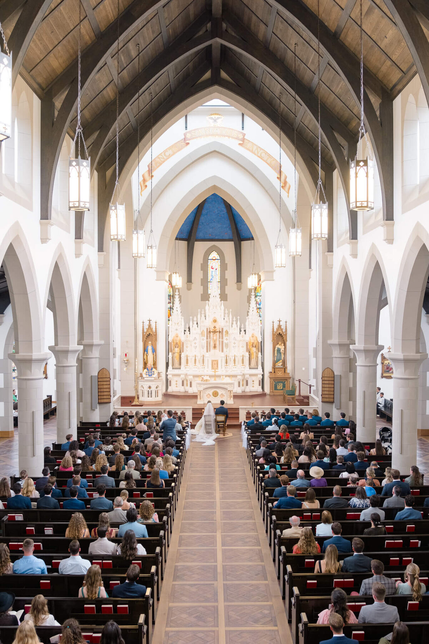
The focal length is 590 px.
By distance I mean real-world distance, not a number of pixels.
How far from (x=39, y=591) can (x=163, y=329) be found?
21.2 meters

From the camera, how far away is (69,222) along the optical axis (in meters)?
16.0

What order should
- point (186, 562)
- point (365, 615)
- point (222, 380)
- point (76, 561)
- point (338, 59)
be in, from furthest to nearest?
point (222, 380)
point (338, 59)
point (186, 562)
point (76, 561)
point (365, 615)

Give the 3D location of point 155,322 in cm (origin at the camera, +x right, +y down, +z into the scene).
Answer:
(-274, 4, 2747)

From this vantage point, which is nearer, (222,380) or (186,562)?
(186,562)

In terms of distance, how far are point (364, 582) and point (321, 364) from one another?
1412cm

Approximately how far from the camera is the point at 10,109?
17.6 feet

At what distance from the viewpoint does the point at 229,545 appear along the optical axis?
1009 cm

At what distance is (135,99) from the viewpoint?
15.7 metres

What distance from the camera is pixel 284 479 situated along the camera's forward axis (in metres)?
9.71

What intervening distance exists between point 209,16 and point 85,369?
11.2 meters

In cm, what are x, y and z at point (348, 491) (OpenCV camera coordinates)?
(239, 301, 1049)

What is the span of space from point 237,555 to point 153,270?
19460 millimetres

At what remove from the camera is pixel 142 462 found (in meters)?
12.6

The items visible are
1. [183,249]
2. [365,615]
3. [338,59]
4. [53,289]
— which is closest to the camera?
[365,615]

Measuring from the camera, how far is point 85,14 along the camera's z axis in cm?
1190

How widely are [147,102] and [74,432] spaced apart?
10.1 m

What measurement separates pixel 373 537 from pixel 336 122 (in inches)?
452

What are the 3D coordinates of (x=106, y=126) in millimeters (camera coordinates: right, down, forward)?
(-2944, -5336, 16078)

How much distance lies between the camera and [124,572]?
7.02 meters

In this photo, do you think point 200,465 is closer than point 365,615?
No

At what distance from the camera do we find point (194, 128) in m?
26.3

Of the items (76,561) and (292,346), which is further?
(292,346)
